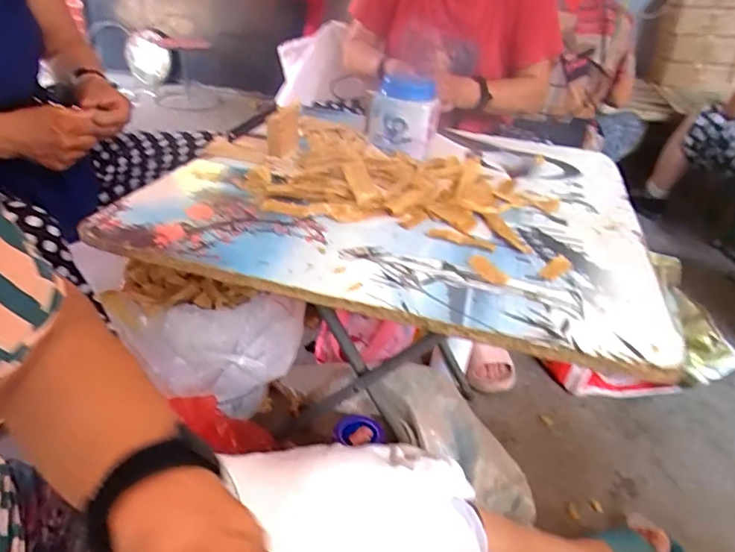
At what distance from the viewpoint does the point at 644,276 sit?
0.520 meters

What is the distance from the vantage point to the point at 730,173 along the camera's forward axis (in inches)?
62.89

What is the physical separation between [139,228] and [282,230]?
5.68 inches

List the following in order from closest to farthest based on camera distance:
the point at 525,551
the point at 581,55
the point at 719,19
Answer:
1. the point at 525,551
2. the point at 581,55
3. the point at 719,19

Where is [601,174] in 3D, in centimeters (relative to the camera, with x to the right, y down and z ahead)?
(35.9, -15.5, 79.9)

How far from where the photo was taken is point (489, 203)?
65.1cm

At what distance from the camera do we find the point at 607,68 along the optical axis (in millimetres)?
1411

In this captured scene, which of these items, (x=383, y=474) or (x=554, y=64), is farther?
(x=554, y=64)

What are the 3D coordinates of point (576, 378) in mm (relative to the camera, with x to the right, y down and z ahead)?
(439, 215, 1093)

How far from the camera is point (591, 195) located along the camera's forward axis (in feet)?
2.350

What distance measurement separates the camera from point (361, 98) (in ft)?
3.791

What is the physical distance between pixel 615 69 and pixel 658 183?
2.229 feet

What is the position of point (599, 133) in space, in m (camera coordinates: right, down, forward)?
(0.663, -0.405, 1.485)

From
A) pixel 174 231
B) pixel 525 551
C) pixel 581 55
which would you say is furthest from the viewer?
pixel 581 55

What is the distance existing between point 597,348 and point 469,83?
2.770 ft

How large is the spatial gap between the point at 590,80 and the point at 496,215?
3.595 ft

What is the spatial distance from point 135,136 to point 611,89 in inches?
52.24

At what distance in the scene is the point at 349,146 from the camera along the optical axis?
75.9 cm

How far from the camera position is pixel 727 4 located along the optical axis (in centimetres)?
206.8

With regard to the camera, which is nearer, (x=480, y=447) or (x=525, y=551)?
(x=525, y=551)

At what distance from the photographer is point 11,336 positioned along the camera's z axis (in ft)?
0.910

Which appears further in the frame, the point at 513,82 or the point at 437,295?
the point at 513,82

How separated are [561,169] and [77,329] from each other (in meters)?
0.714
